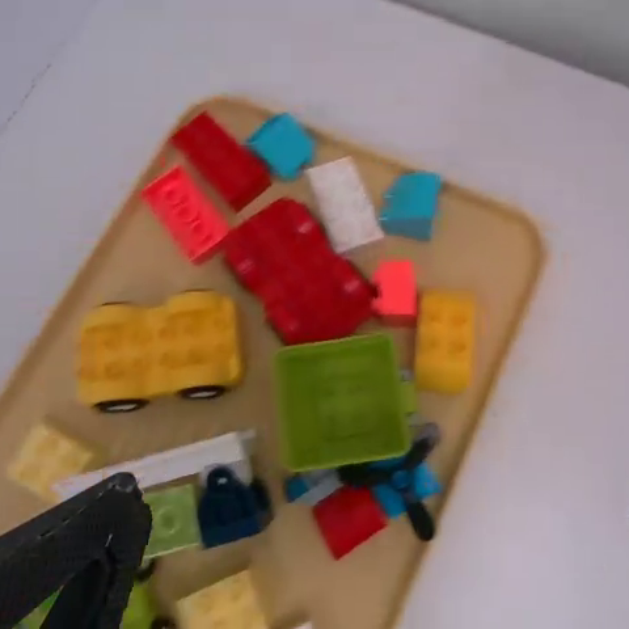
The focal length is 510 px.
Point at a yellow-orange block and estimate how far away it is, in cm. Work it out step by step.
Position in the image: (446, 333)
Edge pixels: (442, 392), (448, 293)
Span in pixels = √((448 − 442)² + (392 − 293)²) = 99 px
Actual span ≈ 6.0 cm
Depth = focal length × actual span / span in pixels = 510 × 6.0 / 99 = 30.9 cm
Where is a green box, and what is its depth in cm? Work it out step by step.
Position in the image: (338, 387)
Edge pixels: (330, 341), (348, 463)
Span in pixels = √((348 − 330)² + (463 − 341)²) = 123 px
Actual span ≈ 6.4 cm
Depth = focal length × actual span / span in pixels = 510 × 6.4 / 123 = 26.5 cm
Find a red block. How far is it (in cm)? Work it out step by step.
Position in the image: (174, 197)
Edge pixels: (167, 229), (207, 199)
Span in pixels = √((207 − 167)² + (229 − 199)²) = 50 px
Actual span ≈ 3.1 cm
Depth = focal length × actual span / span in pixels = 510 × 3.1 / 50 = 31.6 cm
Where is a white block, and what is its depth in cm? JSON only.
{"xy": [346, 210], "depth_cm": 33.1}
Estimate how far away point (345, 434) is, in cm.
27.2
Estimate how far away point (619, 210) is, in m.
0.339
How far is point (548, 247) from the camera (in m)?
0.333
